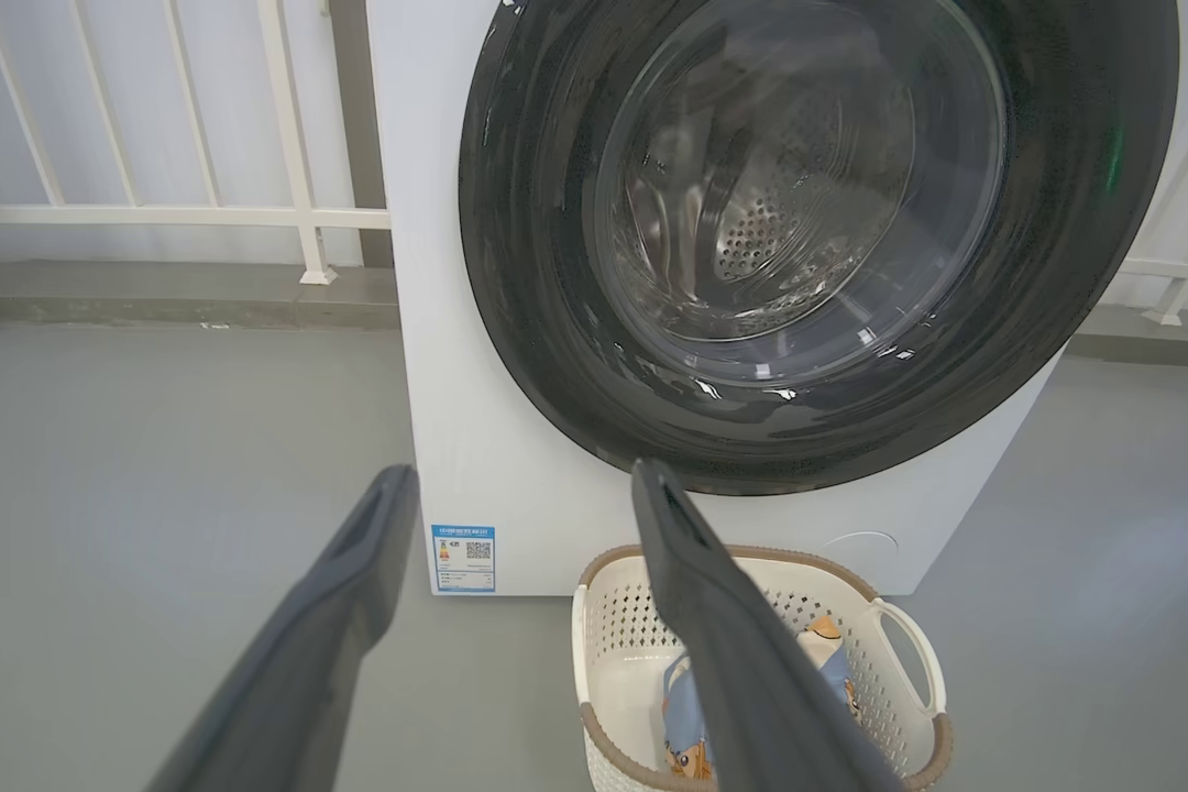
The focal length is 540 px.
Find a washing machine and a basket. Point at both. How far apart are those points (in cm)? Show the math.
Washing machine: at (768, 210), depth ≈ 43.9 cm
Basket: at (626, 645), depth ≈ 57.5 cm
Difference across the image ≈ 43.0 cm
Depth difference = 57.5 - 43.9 = 13.6 cm
Straight-line distance = √(difference across the image² + depth difference²) = √(43.0² + 13.6²) = 45.1 cm
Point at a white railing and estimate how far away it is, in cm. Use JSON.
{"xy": [304, 216], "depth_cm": 112.8}
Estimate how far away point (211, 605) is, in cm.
60.8
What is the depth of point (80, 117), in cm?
102.2
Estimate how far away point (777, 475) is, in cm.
47.4
